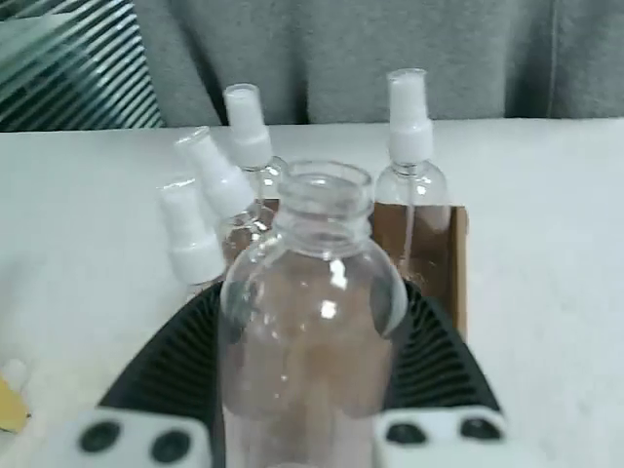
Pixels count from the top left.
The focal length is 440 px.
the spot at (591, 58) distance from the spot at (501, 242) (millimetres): 175
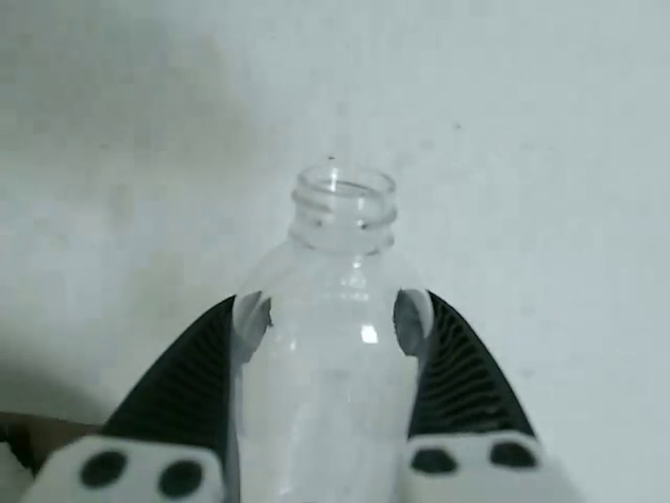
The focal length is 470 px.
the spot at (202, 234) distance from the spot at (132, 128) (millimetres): 44
